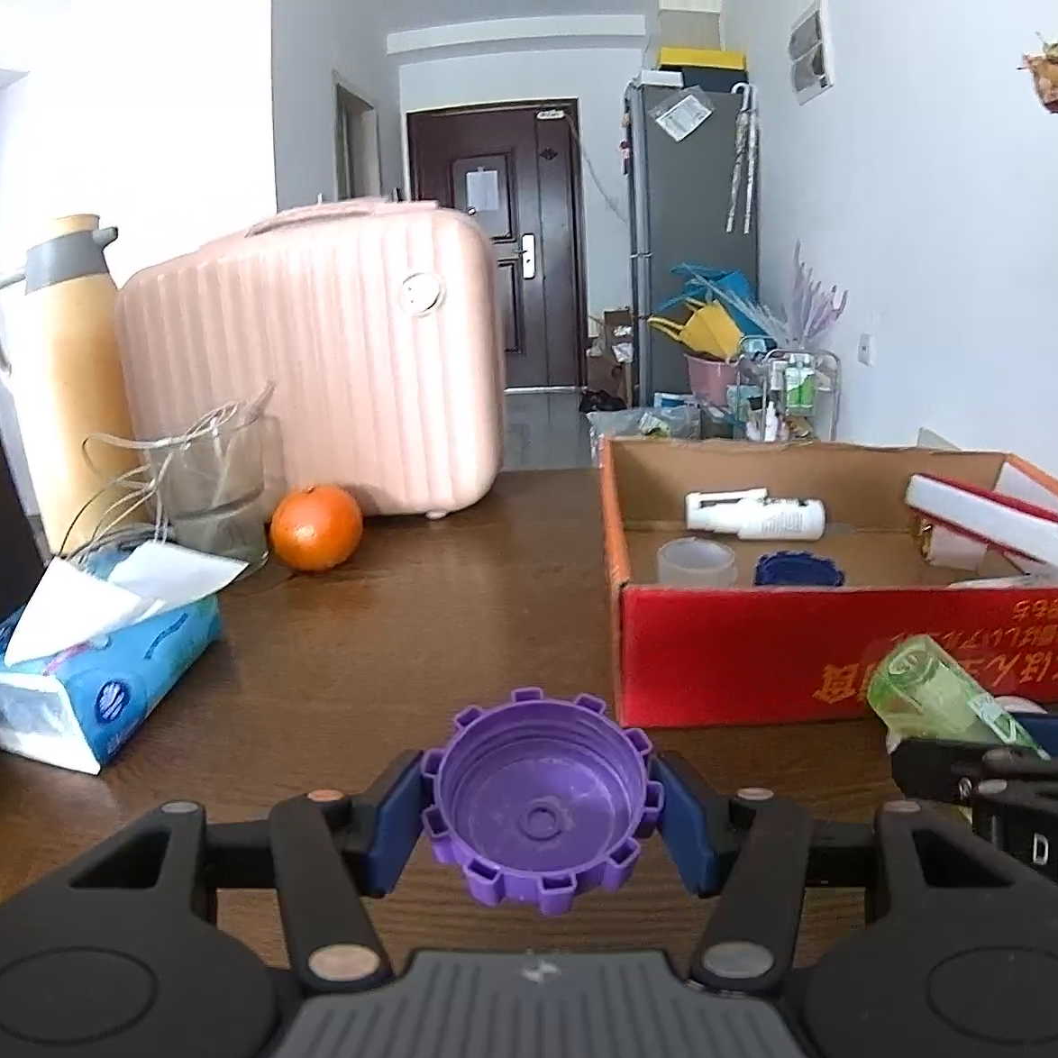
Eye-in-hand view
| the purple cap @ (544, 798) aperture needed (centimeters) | 4.7 |
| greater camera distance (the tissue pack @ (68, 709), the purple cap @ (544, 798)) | tissue pack |
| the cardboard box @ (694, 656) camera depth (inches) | 10.6 |
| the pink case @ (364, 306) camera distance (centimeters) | 42.9 |
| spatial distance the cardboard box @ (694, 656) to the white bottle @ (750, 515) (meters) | 0.217 |
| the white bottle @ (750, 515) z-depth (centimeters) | 45.2 |
